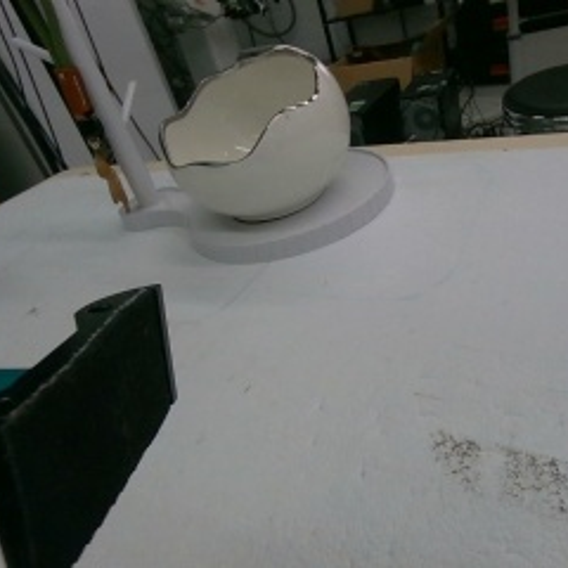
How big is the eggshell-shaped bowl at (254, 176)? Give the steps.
Actual span ≈ 12.3 cm
Edge pixels: (179, 181), (344, 98)
Span in pixels = √((344 - 179)² + (181 - 98)²) = 185 px
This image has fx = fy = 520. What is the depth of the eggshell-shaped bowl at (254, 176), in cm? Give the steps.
Depth = focal length × actual span / span in pixels = 520 × 12.3 / 185 = 34.6 cm
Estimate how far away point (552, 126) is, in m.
1.034
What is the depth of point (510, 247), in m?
0.299
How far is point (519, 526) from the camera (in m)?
0.167
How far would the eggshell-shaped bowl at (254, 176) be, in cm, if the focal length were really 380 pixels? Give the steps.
Depth = focal length × actual span / span in pixels = 380 × 12.3 / 185 = 25.3 cm
